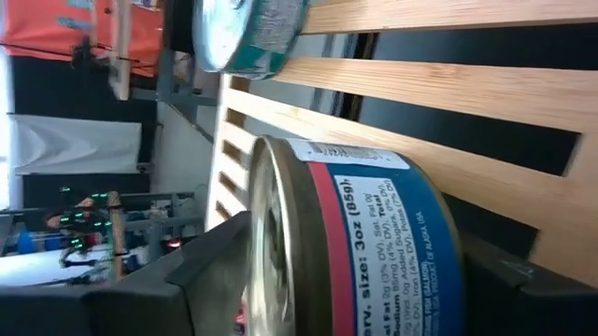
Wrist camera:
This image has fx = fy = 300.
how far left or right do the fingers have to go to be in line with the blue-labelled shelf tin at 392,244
right by 0.4 in
